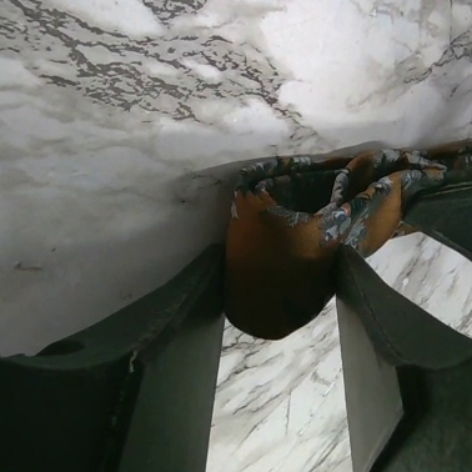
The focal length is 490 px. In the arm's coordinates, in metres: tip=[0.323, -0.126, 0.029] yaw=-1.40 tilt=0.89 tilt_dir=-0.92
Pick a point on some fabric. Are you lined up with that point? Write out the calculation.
Fabric: pixel (320, 190)
Going straight down, the gripper lands at: (281, 255)
Offset right in the image ≈ 0.024 m
Offset up in the image ≈ 0.010 m
Image right, in the arm's axes = (cos(yaw), sin(yaw)) = (cos(-1.40), sin(-1.40)) = (0.170, -0.985)
Image up, in the arm's axes = (-sin(yaw), cos(yaw)) = (0.985, 0.170)
Move = offset right * image right + offset up * image up = 0.024 * (0.170, -0.985) + 0.010 * (0.985, 0.170) = (0.014, -0.022) m
Goal = tip + move = (0.323, -0.126) + (0.014, -0.022) = (0.337, -0.148) m
Length of the move = sqrt(0.014^2 + (-0.022)^2) = 0.026 m
Lined up (within 0.02 m)? 0.026 >= 0.02, so no
